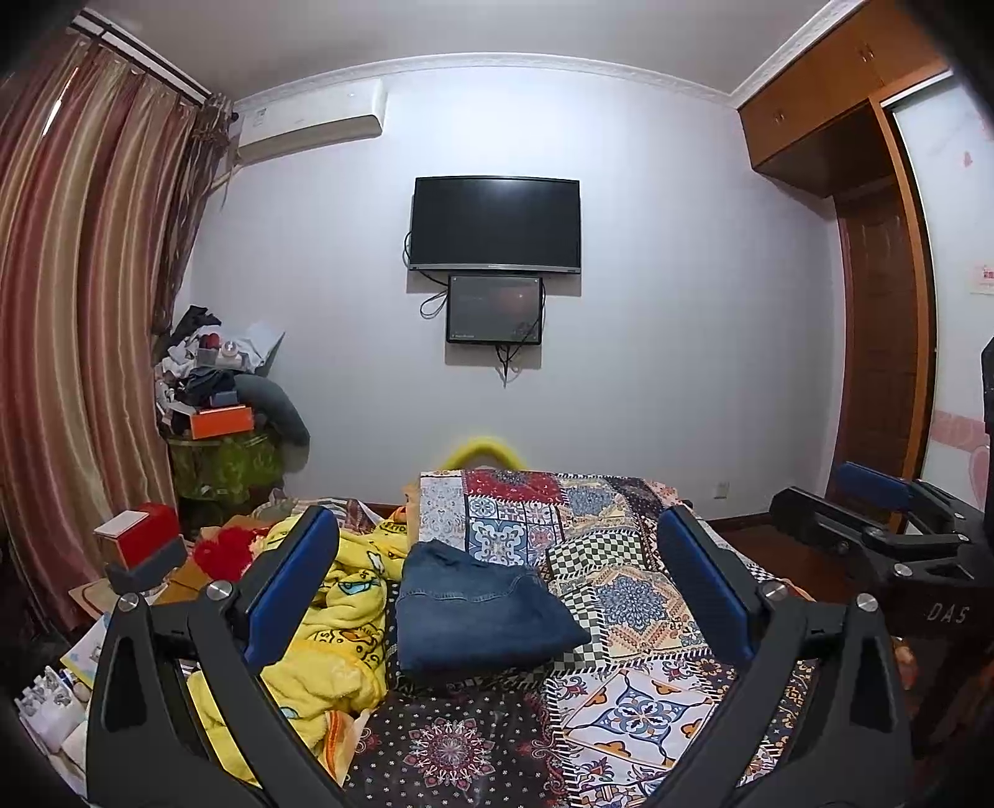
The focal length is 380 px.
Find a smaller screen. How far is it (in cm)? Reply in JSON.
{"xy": [494, 309], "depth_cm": 150.7}
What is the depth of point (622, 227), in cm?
152.5
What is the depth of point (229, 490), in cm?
118.8
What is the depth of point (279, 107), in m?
1.262
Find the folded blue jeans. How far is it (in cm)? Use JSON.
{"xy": [482, 606], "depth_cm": 46.9}
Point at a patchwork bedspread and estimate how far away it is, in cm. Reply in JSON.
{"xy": [628, 703], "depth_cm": 32.2}
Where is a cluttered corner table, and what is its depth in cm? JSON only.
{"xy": [218, 398], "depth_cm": 115.6}
